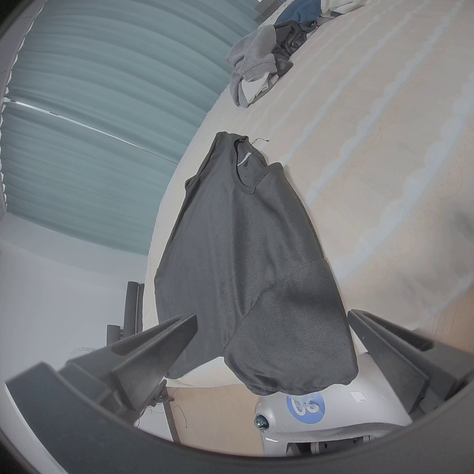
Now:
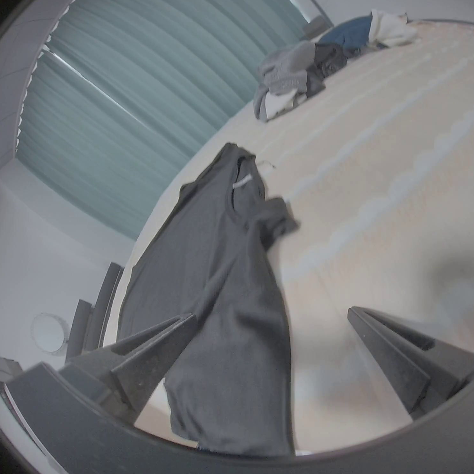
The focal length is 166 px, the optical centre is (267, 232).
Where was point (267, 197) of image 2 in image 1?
[269, 164]
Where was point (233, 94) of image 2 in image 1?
[206, 89]
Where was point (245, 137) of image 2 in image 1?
[232, 124]
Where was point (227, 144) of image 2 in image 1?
[218, 134]
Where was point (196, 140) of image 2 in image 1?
[180, 143]
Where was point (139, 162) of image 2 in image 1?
[130, 179]
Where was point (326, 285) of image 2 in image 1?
[328, 204]
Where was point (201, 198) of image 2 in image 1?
[208, 186]
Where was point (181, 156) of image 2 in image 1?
[168, 162]
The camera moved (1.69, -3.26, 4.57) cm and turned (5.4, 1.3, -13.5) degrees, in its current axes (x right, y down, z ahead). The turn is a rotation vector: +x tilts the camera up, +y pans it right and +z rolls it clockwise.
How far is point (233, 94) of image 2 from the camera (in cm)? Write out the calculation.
In image 1: (206, 89)
Lens distortion: too large to triangulate
Depth by eye ≈ 115.2 cm
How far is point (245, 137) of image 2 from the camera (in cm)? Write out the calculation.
In image 1: (232, 124)
Lens distortion: too large to triangulate
Depth by eye ≈ 41.4 cm
